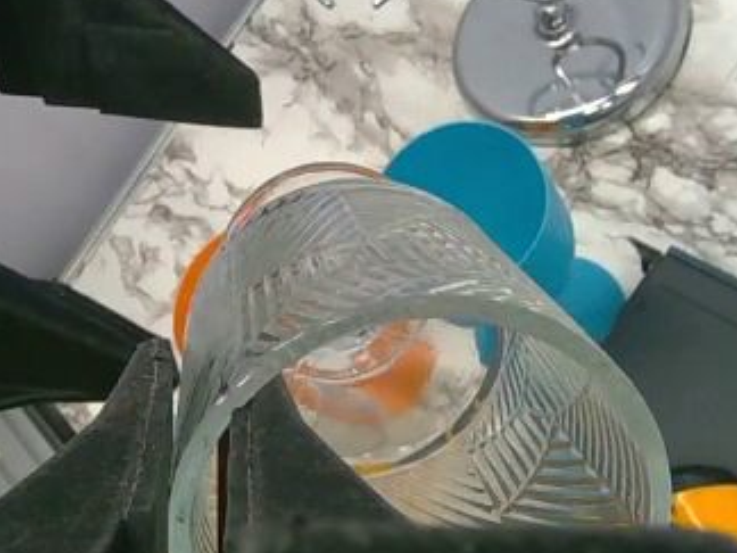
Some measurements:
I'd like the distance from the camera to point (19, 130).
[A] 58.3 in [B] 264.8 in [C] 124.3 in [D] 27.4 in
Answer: D
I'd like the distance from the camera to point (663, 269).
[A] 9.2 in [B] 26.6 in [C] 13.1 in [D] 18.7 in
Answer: D
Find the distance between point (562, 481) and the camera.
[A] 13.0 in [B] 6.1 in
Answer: B
